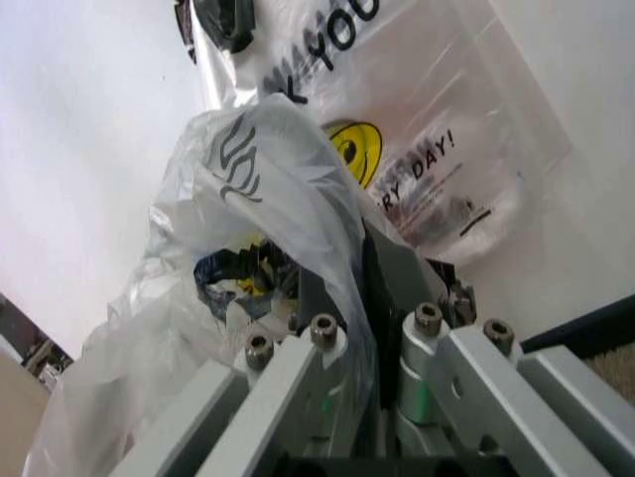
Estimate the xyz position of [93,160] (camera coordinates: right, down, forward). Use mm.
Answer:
(-338, -91, 492)

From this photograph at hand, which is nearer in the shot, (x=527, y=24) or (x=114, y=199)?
(x=527, y=24)

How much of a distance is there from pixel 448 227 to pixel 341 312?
307 mm

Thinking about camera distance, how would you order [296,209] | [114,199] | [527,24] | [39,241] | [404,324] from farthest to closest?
[39,241] → [114,199] → [527,24] → [296,209] → [404,324]

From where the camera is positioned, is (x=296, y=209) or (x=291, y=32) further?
(x=291, y=32)

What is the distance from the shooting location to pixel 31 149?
514 millimetres

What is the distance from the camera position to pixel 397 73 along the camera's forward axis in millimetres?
320

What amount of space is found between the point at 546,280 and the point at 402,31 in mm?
283

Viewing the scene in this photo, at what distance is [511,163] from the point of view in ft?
1.078

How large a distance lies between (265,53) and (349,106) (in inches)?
3.90

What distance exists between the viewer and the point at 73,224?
0.566 m

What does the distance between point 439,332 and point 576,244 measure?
377 millimetres

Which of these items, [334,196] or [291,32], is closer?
[334,196]

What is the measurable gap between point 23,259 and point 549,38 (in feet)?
2.940

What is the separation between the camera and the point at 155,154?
18.00 inches

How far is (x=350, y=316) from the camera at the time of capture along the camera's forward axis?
9.8 cm

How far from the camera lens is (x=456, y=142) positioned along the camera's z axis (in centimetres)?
33.6

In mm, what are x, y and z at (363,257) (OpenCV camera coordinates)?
(18, 5, 119)

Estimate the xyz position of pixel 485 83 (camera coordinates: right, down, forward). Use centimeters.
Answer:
(16.3, -11.1, 30.5)

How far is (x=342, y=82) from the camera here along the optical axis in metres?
0.339

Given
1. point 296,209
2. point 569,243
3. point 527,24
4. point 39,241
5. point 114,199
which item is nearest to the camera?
point 296,209

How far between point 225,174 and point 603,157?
0.370m

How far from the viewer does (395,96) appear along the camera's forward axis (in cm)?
33.2
